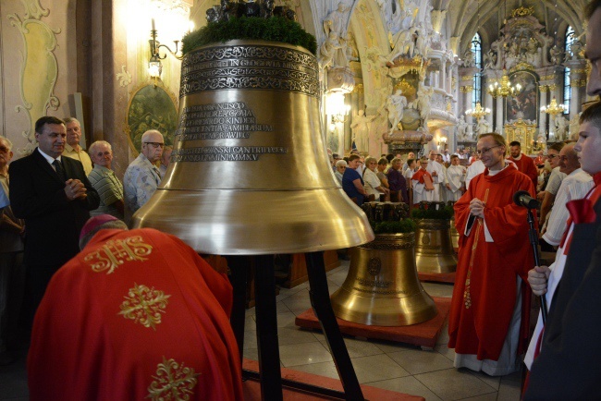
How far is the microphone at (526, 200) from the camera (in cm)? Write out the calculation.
Edges: (513, 195), (540, 205)
True span across the view ≈ 13.0 cm
Apparent span = sqrt((540 - 513)^2 + (205 - 195)^2) = 29 px
Focal length ≈ 460 px
Depth = focal length * true span / apparent span = 460 * 13.0 / 29 = 206.2 cm
